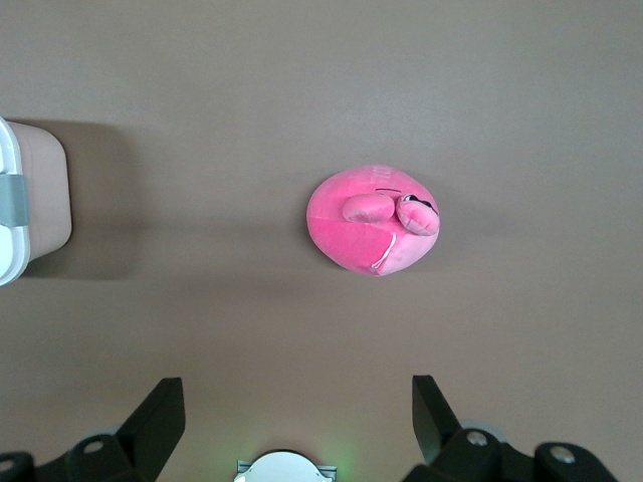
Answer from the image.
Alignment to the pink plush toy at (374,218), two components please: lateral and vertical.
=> 72 millimeters right / 54 millimeters up
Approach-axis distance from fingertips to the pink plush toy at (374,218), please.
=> 294 millimeters
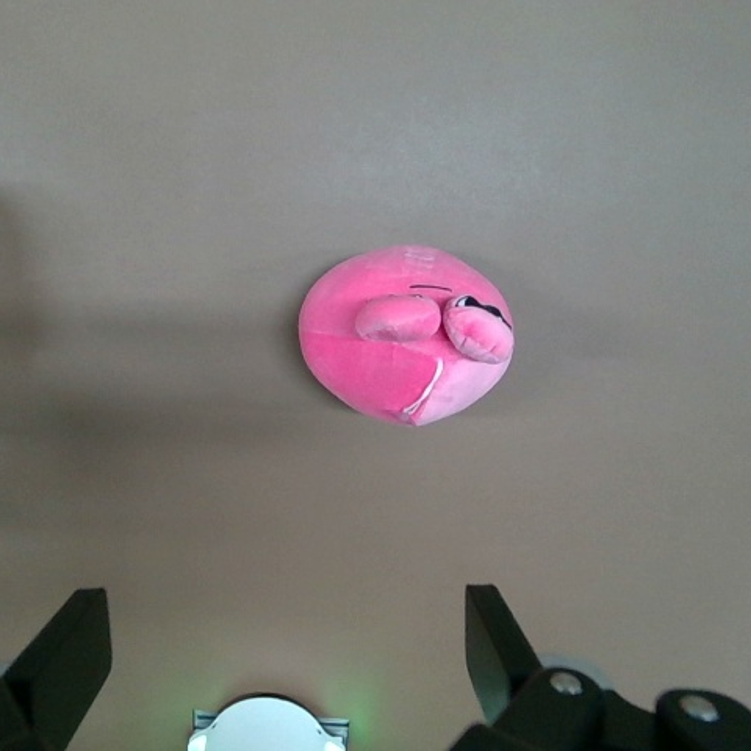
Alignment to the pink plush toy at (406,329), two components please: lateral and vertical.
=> 67 millimeters right / 63 millimeters up
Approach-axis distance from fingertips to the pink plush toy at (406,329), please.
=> 263 millimeters
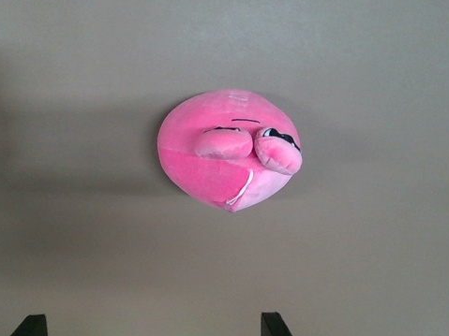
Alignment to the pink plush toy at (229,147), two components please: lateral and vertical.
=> 63 millimeters right / 77 millimeters up
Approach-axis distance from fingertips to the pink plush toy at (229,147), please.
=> 204 millimeters
